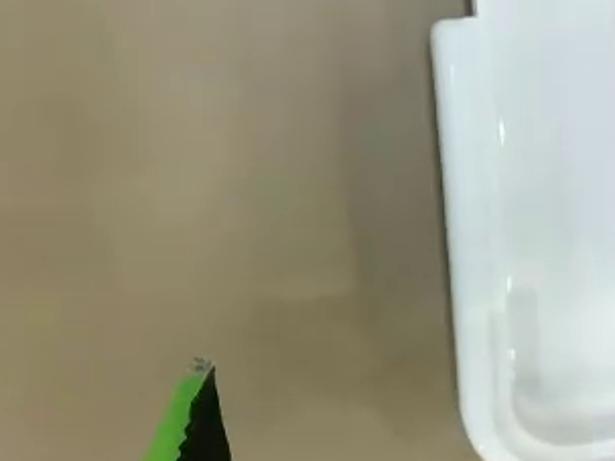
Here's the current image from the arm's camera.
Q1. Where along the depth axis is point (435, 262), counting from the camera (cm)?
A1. I'd estimate 27.0 centimeters.

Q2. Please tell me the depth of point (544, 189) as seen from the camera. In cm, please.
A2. 25.4 centimeters from the camera.

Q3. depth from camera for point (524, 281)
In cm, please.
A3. Depth: 25.9 centimeters.

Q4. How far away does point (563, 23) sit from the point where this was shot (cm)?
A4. Around 24.3 centimeters.

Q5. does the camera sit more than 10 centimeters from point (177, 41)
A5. Yes.

